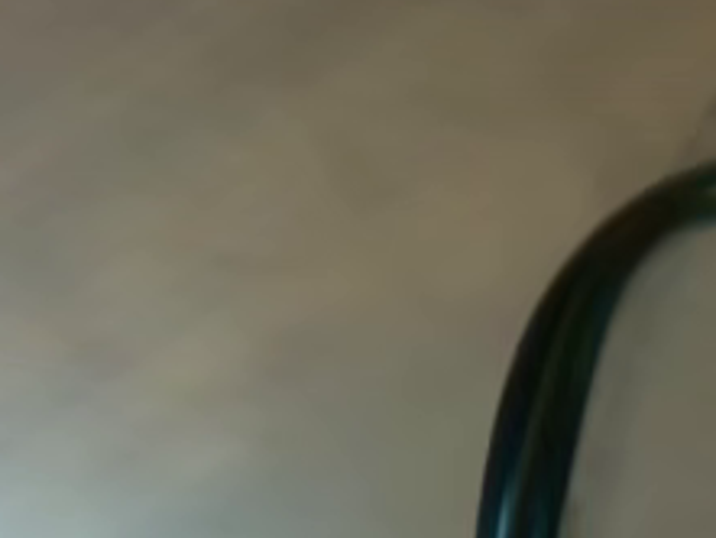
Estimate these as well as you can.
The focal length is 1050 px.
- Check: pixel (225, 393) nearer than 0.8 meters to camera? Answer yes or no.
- Yes
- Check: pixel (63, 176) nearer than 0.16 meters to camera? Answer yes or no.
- No
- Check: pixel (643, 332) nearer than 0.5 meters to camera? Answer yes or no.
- Yes
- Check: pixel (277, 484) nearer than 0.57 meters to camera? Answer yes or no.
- Yes
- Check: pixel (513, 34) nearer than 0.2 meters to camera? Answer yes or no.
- No
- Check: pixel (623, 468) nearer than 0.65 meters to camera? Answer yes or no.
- Yes
